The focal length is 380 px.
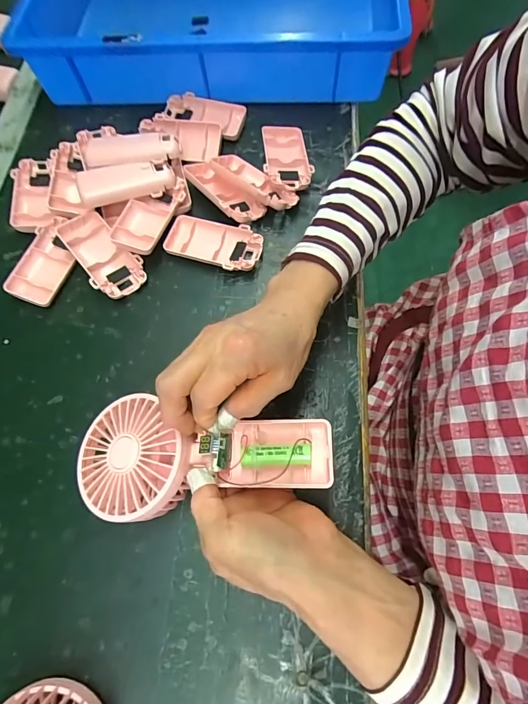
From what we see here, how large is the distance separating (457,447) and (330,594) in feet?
0.345

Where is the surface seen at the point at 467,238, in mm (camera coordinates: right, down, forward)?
(135, -75, 251)

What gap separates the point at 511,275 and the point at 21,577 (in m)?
0.396

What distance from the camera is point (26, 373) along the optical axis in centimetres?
34.8

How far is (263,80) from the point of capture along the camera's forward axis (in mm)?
431

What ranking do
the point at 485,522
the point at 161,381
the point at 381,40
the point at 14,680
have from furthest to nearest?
the point at 381,40, the point at 14,680, the point at 161,381, the point at 485,522

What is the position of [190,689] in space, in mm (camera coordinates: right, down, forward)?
(-51, 234, 263)

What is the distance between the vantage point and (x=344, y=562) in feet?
0.721

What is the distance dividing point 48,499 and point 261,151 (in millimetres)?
413

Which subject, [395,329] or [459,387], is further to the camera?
[395,329]

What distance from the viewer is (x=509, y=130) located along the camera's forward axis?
9.66 inches

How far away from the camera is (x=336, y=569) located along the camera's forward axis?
8.45 inches

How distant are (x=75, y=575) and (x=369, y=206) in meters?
0.358

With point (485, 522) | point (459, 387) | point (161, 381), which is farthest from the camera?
point (161, 381)

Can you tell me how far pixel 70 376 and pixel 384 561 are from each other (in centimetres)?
33.1

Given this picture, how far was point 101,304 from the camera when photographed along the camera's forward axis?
0.375 m

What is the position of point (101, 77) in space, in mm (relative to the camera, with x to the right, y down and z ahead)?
(-190, -322, 444)

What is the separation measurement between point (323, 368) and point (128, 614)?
0.243 metres

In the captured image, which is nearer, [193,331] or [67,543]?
[67,543]

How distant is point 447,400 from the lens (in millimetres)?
218

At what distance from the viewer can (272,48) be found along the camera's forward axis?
15.48 inches

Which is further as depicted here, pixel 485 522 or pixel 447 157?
pixel 447 157

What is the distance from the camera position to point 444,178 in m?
0.309
